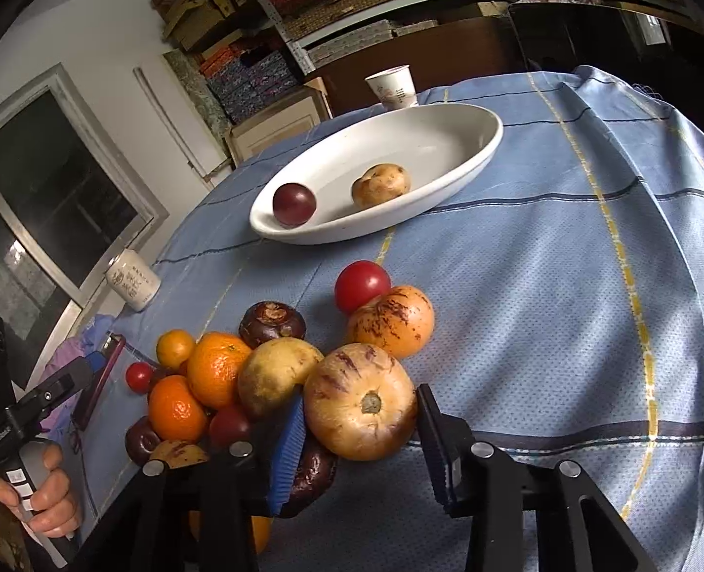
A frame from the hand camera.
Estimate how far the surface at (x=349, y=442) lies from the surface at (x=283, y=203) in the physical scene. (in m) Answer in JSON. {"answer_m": 0.213}
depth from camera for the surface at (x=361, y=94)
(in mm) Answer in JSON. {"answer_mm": 1154}
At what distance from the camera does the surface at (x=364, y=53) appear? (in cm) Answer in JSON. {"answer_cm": 102.0}
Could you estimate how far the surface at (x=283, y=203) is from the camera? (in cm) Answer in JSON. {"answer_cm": 25.8}
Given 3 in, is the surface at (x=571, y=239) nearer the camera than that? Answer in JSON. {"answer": false}
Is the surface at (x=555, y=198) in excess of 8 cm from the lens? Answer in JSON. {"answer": true}
